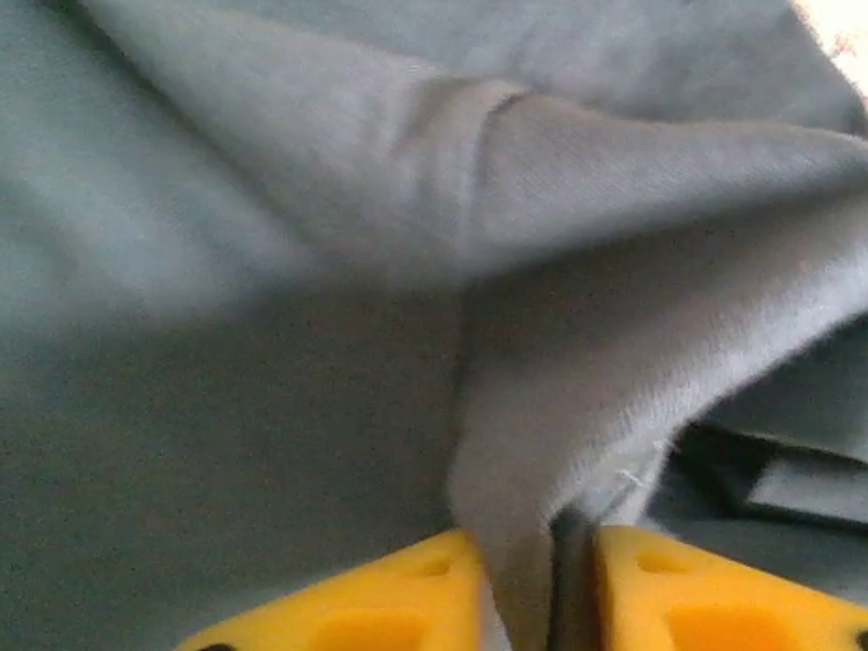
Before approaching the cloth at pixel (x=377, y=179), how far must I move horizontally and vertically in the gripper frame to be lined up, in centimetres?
left 3.3, then up 2.9
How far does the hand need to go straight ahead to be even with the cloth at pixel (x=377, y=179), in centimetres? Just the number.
7.1
